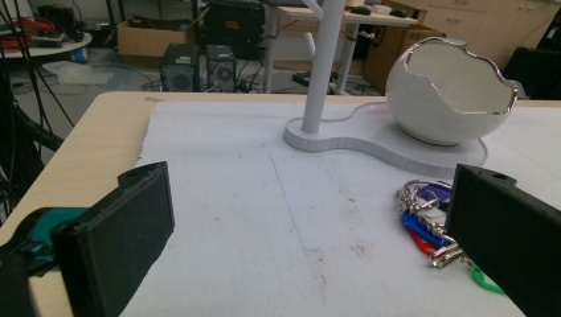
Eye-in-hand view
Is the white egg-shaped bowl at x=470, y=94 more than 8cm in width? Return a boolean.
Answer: true
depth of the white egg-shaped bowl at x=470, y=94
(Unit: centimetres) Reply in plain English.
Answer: Depth: 36.4cm.
